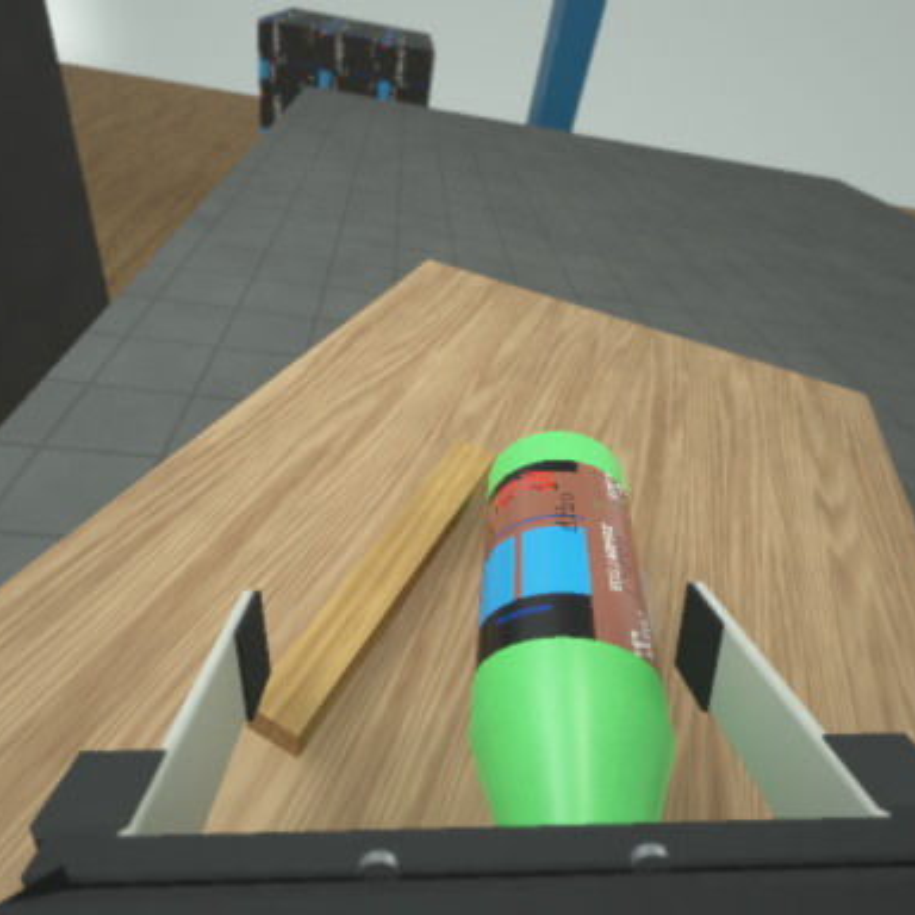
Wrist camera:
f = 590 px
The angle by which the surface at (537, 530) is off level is 31°.
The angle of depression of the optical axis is 38°.
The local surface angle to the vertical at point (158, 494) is 90°.
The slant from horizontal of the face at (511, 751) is 58°.
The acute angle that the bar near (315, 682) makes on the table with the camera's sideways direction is 65°.
